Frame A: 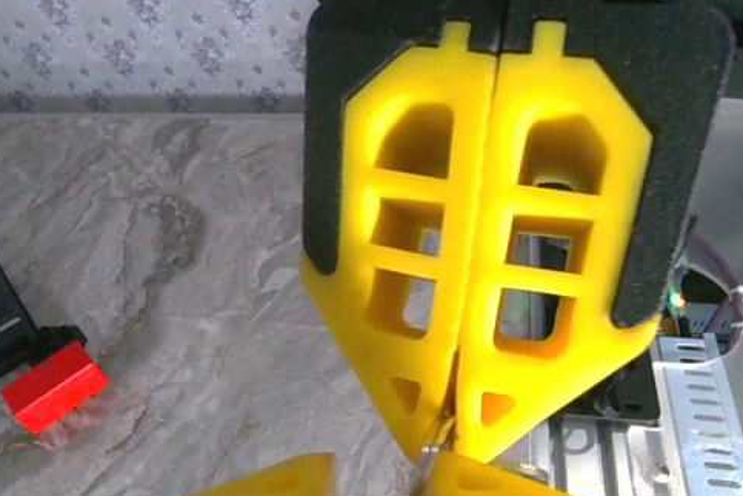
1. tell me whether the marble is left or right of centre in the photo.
left
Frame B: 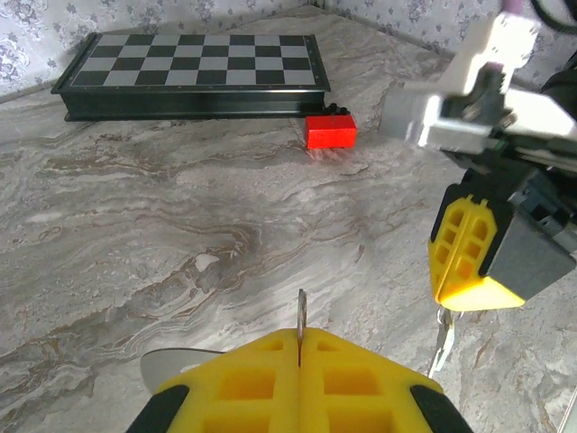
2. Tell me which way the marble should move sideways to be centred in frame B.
right
